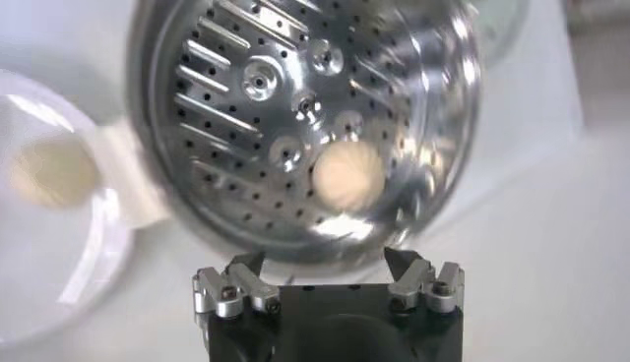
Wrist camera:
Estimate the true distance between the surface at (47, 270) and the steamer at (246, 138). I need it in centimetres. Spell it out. thirty-two centimetres
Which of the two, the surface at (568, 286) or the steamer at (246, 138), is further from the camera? the surface at (568, 286)
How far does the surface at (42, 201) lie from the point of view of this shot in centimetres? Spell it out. thirty-nine centimetres
